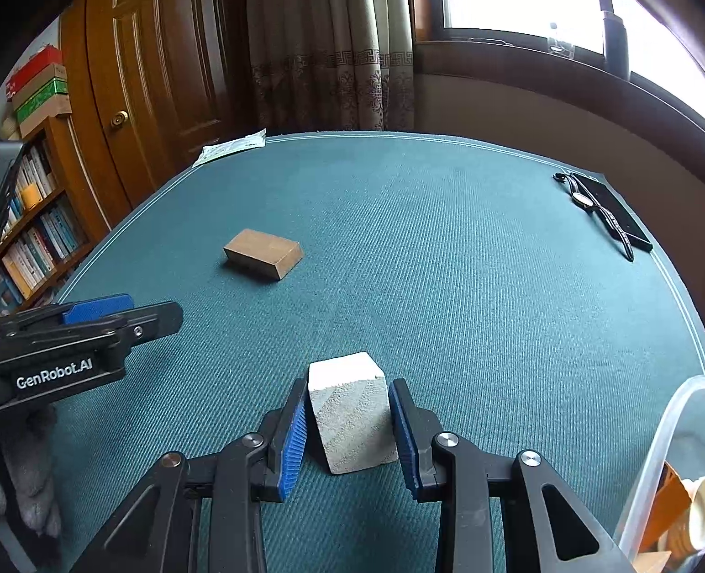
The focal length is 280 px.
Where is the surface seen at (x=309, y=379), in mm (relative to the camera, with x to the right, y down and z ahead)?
(-18, 38, 111)

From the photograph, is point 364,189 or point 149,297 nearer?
point 149,297

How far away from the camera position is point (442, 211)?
0.23 meters

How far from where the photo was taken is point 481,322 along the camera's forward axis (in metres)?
0.15

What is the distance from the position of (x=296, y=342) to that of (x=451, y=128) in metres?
0.79

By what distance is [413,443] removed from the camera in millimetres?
74

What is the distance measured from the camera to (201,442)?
0.11 metres

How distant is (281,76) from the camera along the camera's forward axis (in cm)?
76.2

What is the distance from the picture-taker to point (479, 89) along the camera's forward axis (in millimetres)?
544

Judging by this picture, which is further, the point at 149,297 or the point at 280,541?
the point at 149,297

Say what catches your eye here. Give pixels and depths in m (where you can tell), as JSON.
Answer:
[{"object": "clear plastic tub", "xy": [662, 454]}, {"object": "pale block", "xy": [349, 417], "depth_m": 0.102}, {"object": "table", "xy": [443, 248], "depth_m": 0.198}]

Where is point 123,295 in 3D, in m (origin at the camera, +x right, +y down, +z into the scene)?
(-0.166, 0.002, 0.155)

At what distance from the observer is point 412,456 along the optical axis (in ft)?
0.23

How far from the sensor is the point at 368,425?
0.337 ft

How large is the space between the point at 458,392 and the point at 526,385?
3.9 cm

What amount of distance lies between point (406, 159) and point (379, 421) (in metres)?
0.32

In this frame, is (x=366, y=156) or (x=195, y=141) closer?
(x=366, y=156)

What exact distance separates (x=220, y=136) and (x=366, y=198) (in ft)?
3.47
